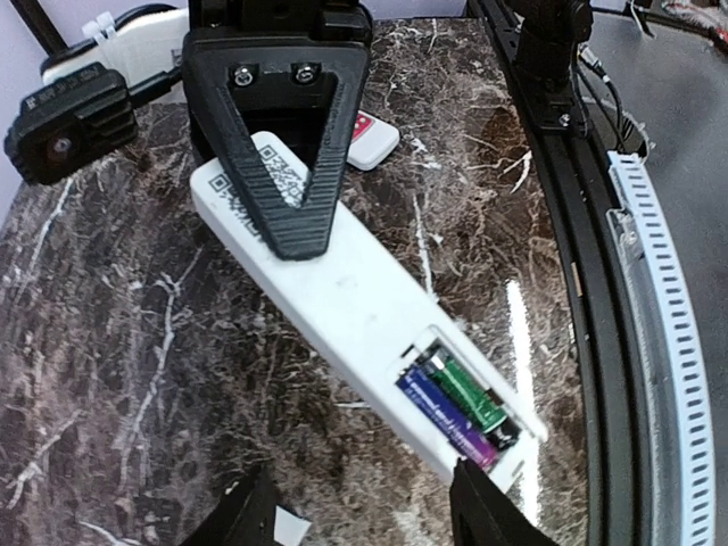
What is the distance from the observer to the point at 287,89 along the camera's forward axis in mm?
122

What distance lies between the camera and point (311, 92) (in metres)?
0.125

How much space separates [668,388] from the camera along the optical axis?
229 mm

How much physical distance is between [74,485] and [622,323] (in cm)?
49.4

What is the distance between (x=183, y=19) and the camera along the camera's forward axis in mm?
118

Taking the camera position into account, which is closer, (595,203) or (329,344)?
(329,344)

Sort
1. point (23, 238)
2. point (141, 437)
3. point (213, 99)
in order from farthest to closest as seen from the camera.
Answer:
point (23, 238)
point (141, 437)
point (213, 99)

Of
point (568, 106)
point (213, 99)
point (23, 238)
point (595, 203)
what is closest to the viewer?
point (213, 99)

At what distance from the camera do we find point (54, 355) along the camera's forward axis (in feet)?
1.024

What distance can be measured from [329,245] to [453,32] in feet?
1.522

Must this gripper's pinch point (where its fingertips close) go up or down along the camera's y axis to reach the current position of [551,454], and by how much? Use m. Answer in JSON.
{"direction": "down", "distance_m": 0.072}

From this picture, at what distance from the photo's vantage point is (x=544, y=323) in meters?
0.271

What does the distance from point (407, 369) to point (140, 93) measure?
0.464 feet

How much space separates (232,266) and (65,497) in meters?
0.278

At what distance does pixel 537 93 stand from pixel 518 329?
260 millimetres

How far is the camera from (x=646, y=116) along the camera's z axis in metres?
0.340

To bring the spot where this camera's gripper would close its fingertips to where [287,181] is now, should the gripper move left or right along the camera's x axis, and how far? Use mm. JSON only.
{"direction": "left", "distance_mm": 24}

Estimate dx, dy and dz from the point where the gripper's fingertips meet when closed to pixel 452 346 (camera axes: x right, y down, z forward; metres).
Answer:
(0.029, -0.031, 0.028)

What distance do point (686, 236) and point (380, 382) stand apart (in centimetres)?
35.6

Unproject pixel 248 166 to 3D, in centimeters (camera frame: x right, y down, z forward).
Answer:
(-3.2, -3.3, 11.3)

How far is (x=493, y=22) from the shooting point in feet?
1.439

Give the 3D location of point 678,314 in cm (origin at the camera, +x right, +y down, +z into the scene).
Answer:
(27.5, 3.4, 25.1)

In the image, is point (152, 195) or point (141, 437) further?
point (152, 195)

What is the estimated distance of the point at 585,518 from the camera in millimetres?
206

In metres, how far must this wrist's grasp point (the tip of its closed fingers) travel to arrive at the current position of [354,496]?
0.176

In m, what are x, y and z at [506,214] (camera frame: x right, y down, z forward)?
(0.130, -0.051, 0.313)

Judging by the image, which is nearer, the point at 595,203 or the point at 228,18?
the point at 228,18
